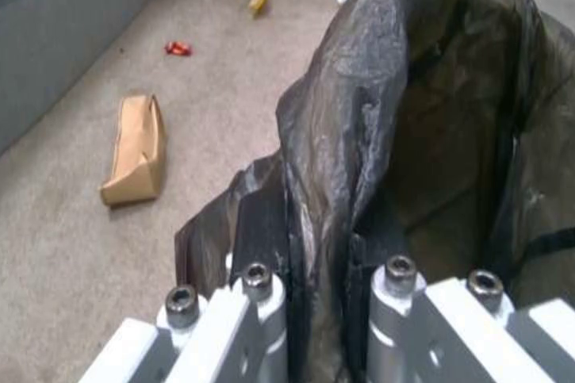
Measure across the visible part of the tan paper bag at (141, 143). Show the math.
Real span ≈ 17.7 cm
Endpoints: (127, 202), (154, 96)
Span in the image = √((154 - 127)² + (202 - 96)²) = 109 px
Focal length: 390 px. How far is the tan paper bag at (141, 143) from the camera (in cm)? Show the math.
Depth = focal length · real span / span in the image = 390 · 17.7 / 109 = 63.3 cm
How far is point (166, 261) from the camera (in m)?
0.567
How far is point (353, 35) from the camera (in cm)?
13.4
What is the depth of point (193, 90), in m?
0.851
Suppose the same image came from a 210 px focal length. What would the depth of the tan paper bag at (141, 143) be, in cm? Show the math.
Depth = focal length · real span / span in the image = 210 · 17.7 / 109 = 34.1 cm
